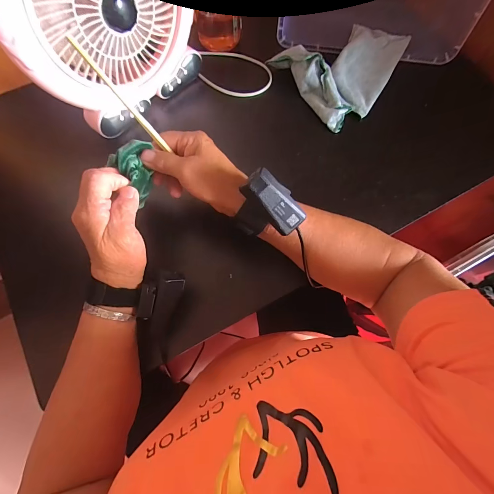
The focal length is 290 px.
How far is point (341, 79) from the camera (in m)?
0.441
